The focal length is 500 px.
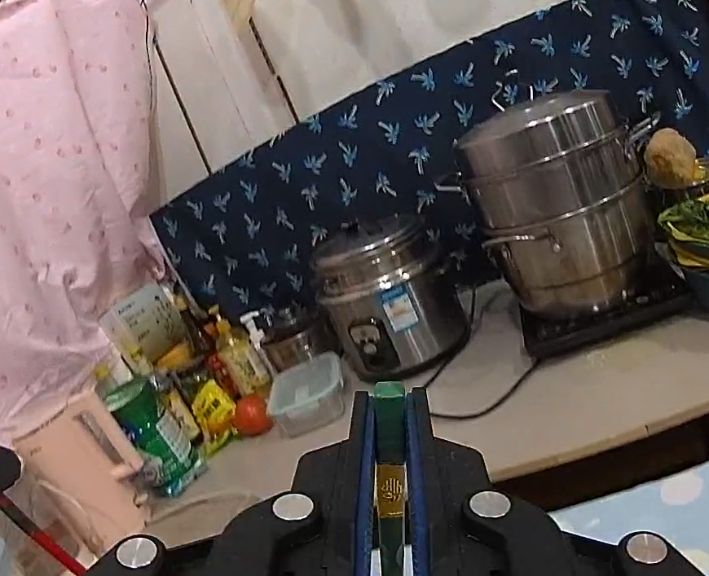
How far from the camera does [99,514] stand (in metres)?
0.681

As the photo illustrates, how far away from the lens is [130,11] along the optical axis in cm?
112.7

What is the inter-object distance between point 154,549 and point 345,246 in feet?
2.819

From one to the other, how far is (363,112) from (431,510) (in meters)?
1.057

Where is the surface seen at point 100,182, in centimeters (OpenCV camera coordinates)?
(-61.0, -24.7, 108.2)

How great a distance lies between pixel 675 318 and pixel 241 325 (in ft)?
3.155

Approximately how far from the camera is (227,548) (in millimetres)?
66

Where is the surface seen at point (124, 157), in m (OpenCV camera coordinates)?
(-0.593, -0.329, 1.168)

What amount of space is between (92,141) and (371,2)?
2.440 ft

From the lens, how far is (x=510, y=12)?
1004mm

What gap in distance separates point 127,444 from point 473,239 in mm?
824

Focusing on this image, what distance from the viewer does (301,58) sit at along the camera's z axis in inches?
45.40

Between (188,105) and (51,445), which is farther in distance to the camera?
(188,105)

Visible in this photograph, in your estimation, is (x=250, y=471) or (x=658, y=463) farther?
(x=250, y=471)

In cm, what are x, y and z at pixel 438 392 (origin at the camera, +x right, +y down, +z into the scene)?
(13.9, 17.4, 82.4)

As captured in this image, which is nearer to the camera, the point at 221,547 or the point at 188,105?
the point at 221,547

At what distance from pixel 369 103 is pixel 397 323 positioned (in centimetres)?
48.7

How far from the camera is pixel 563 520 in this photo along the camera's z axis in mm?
482

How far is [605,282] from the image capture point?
2.268 feet

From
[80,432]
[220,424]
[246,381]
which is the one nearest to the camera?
[80,432]

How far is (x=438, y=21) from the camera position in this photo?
41.36 inches

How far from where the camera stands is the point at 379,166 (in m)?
1.084

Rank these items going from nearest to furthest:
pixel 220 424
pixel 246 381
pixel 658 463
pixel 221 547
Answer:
pixel 221 547
pixel 658 463
pixel 220 424
pixel 246 381
